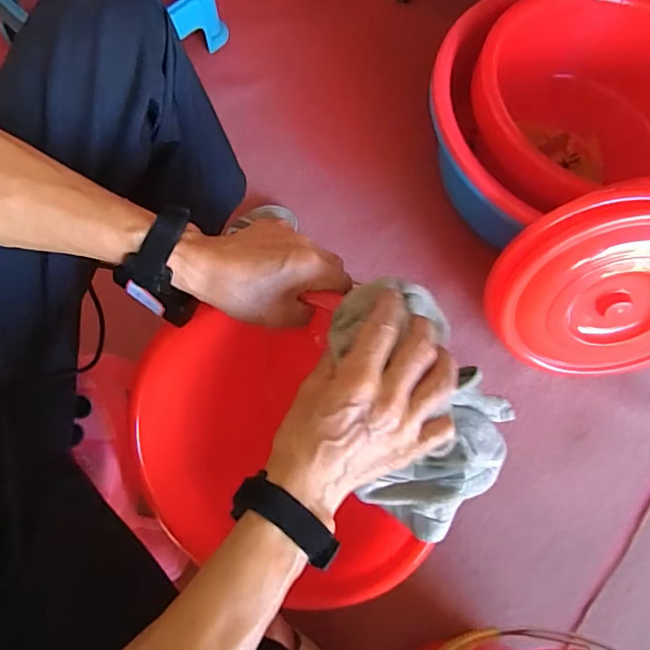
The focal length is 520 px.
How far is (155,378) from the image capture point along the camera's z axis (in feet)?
1.724

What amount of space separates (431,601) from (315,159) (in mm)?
754

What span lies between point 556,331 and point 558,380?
0.108 meters

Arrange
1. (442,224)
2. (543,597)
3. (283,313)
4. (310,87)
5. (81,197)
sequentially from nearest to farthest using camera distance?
(81,197), (283,313), (543,597), (442,224), (310,87)

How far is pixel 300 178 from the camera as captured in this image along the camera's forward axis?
967mm

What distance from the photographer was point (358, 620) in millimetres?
735

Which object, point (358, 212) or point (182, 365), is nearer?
point (182, 365)

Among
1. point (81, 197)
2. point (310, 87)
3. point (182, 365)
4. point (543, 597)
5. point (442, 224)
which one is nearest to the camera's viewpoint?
point (81, 197)

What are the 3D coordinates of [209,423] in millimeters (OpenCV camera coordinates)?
(-132, 110, 583)

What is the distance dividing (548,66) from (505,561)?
84.3 centimetres

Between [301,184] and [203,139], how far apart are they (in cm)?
37.5

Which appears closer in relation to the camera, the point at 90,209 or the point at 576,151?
the point at 90,209

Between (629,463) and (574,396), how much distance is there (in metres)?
0.123

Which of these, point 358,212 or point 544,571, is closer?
point 544,571

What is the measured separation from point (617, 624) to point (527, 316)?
16.81 inches

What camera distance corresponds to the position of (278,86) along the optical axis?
1.037 m

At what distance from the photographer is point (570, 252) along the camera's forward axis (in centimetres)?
72.6

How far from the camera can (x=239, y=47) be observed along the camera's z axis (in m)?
1.053

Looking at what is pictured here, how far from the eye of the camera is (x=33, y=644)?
339mm

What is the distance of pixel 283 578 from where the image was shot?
0.325 metres

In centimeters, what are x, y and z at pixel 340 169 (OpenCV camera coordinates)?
(2.6, -29.0, 97.5)

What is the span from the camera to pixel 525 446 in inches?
32.64

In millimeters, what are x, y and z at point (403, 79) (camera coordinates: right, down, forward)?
(151, -481, 1036)
